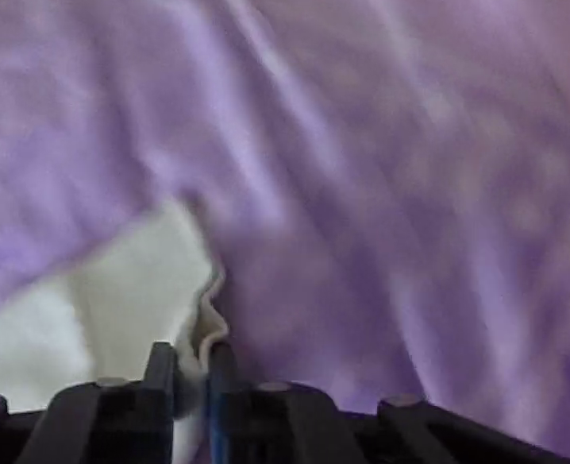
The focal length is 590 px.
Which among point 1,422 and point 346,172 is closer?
point 1,422

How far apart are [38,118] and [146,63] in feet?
0.186

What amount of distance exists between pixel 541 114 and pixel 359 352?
99mm

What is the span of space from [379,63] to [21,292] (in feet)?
0.556

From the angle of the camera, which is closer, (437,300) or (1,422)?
(1,422)

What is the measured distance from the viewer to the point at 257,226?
20.4 centimetres

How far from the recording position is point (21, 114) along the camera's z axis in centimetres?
25.5

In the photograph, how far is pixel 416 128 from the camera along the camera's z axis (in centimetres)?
20.0

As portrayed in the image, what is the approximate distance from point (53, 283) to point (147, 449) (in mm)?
148

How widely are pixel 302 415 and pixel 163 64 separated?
0.627 ft

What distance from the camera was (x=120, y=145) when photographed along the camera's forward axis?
23.3 cm

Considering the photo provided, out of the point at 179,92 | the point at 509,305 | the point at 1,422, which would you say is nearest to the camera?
the point at 1,422

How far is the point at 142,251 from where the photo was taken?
21.3 centimetres

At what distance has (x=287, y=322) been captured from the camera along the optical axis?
0.187 metres

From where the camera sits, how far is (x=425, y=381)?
6.51 inches

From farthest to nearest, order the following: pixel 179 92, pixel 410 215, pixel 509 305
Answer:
pixel 179 92 > pixel 410 215 > pixel 509 305

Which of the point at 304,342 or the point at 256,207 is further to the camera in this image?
the point at 256,207

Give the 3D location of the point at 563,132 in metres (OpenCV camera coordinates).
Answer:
(0.093, -0.032, 0.180)

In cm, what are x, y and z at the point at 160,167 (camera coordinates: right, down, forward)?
(-4.7, -2.5, 22.5)

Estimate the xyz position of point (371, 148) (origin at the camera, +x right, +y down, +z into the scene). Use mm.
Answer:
(30, -28, 202)

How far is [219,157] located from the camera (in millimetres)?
219

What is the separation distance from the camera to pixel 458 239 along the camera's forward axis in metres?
0.180

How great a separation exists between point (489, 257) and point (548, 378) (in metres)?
0.041
